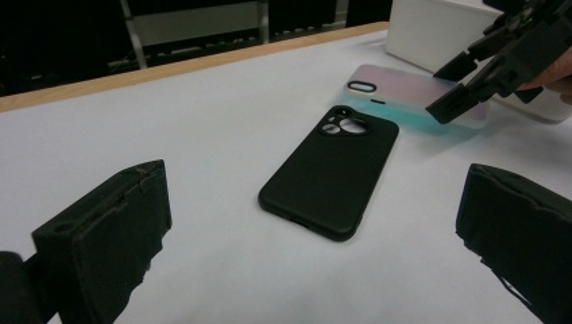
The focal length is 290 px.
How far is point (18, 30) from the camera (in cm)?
146.5
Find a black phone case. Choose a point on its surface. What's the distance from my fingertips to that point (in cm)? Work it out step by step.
Where the fingertips would meet: pixel (312, 179), depth ≈ 11.2 cm
Black phone case: pixel (316, 192), depth ≈ 22.7 cm
Forward = object depth − fingertip depth = 22.7 − 11.2 = 11.5 cm
Right of the fingertips ≈ 1.4 cm
Down from the fingertips ≈ 1.7 cm
Straight-line distance = √(forward² + right² + down²) = √(11.5² + 1.4² + 1.7²) = 11.7 cm
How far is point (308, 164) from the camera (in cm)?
25.1
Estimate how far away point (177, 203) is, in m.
0.227
